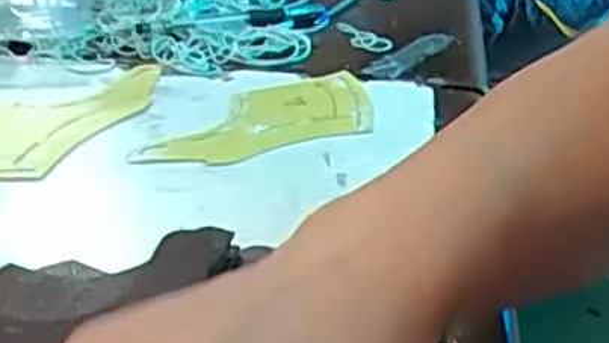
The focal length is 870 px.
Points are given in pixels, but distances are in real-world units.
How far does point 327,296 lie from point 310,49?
0.397 metres

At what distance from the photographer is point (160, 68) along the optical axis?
0.555 m

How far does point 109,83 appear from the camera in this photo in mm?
537

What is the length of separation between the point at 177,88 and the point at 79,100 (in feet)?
0.197

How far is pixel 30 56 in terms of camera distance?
57.2cm

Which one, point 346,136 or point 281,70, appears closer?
point 346,136

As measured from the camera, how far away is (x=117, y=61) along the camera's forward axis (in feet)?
1.860

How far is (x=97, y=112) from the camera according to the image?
509mm

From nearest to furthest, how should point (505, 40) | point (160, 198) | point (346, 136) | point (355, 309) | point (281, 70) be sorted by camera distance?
point (355, 309)
point (160, 198)
point (346, 136)
point (281, 70)
point (505, 40)

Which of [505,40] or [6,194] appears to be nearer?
[6,194]

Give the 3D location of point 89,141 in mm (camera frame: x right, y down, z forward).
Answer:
(-116, -16, 469)

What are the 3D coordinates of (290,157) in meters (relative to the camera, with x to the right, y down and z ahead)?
(-0.007, -0.007, 0.466)

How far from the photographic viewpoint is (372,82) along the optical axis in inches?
21.48

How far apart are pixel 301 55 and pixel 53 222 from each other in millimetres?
233

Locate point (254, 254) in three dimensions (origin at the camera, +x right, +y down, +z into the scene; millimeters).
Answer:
(-22, 37, 388)

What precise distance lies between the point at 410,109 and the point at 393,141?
0.138 feet

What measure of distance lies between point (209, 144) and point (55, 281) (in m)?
0.144

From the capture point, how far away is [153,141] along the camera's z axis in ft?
1.548

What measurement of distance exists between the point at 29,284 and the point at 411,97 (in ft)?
0.890

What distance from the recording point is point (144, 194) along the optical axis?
43.2 cm

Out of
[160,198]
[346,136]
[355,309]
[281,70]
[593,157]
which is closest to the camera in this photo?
[355,309]

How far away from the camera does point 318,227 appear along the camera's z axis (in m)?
0.245

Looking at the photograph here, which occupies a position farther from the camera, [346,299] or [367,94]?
[367,94]
